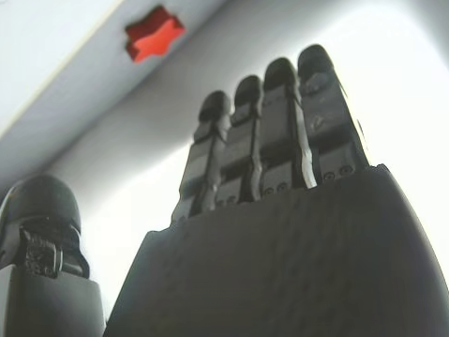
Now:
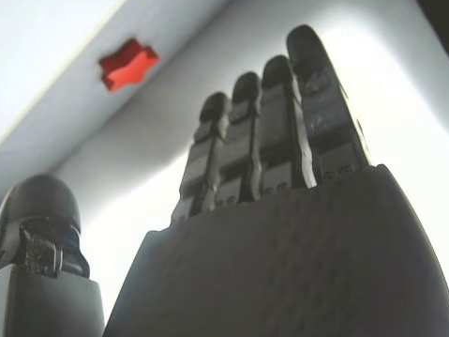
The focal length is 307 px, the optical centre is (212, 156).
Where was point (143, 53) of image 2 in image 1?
[170, 22]
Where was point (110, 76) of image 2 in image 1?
[135, 45]
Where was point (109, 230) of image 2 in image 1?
[125, 207]
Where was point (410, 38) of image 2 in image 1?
[444, 17]
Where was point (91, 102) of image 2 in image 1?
[113, 74]
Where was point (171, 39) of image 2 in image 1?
[196, 11]
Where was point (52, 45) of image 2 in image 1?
[82, 5]
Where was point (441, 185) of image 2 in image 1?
out of view
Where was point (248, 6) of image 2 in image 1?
out of view
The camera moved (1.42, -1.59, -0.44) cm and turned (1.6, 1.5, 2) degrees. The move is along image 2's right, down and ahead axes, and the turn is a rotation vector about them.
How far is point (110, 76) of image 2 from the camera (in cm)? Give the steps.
In image 1: (135, 45)
Lens distortion: small
Corrected for the turn = (135, 45) rotated by (-1.6, -1.5, -2) degrees = (123, 57)
Disparity in y = 57 - 76 = -19 px
Pixels from centre = 57 - 156 = -99 px
Depth = (focal length × move down - pixels from centre × move ahead) / disparity = (307 × (-1.59) - (-99) × (-0.44)) / (-19) = (-488.13 - 43.56) / (-19) = -531.69 / (-19) = 28.0 cm
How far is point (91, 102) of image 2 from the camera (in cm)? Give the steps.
In image 1: (113, 74)
Lens distortion: small
Corrected for the turn = (113, 74) rotated by (-1.6, -1.5, -2) degrees = (102, 86)
Disparity in y = 86 - 102 = -16 px
Pixels from centre = 86 - 156 = -70 px
Depth = (focal length × move down - pixels from centre × move ahead) / disparity = (307 × (-1.59) - (-70) × (-0.44)) / (-16) = (-488.13 - 30.8) / (-16) = -518.93 / (-16) = 32.4 cm
